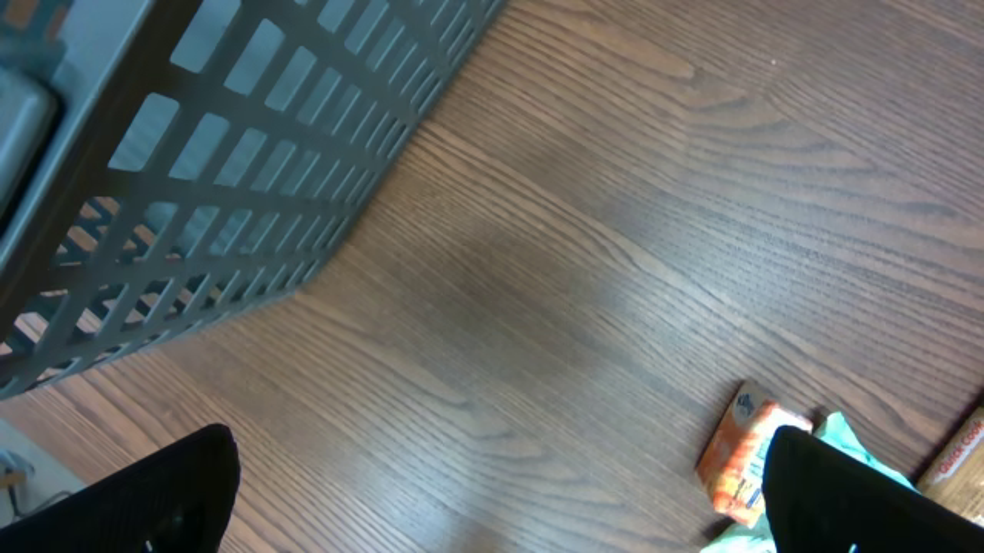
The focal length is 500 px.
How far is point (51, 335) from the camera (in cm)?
17.0
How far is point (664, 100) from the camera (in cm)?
34.2
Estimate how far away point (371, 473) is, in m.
0.391
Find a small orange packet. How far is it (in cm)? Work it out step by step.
Location: (732, 460)
Opposite edges: (716, 511), (777, 404)
Size in pixels = sqrt((777 - 716)**2 + (511 - 404)**2) = 123 px
True size ~ 7.4 cm
Depth = focal length * true size / size in pixels = 500 * 7.4 / 123 = 30.1 cm
